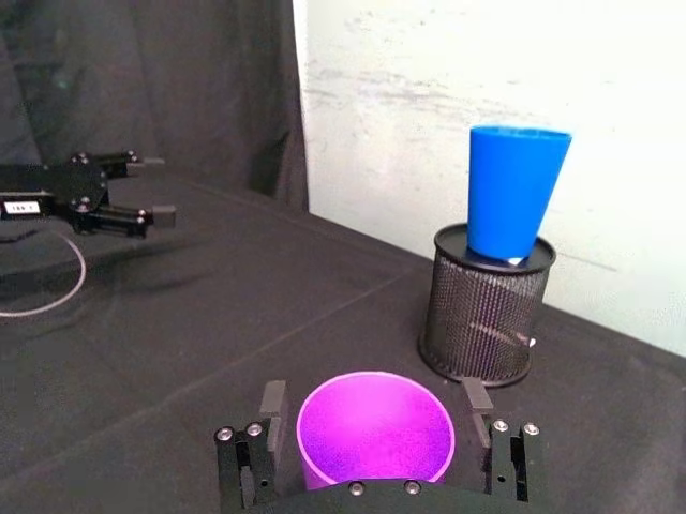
Can you tell me whether the point at (78, 35) or the cup at (374, 433) is closer to the camera?
A) the cup at (374, 433)
B) the point at (78, 35)
A
I'd like the distance from the camera to the point at (348, 254).
A) 21 in
B) 91 in
C) 55 in
D) 34 in
A
How far away from the viewer does the point at (470, 122) sit?
A) 14 in
B) 28 in
C) 4 in
D) 7 in
B
How much farther from the viewer is the point at (612, 87) than the point at (617, 474)?
A) 8 in
B) 12 in
C) 19 in
D) 30 in
B
Can you tell me which is farther away, the point at (628, 32) or the point at (188, 111)?
A) the point at (188, 111)
B) the point at (628, 32)
A
How far are the point at (617, 474) and the cup at (374, 433) from each other?
A) 6 in
B) 11 in
C) 2 in
D) 3 in
A
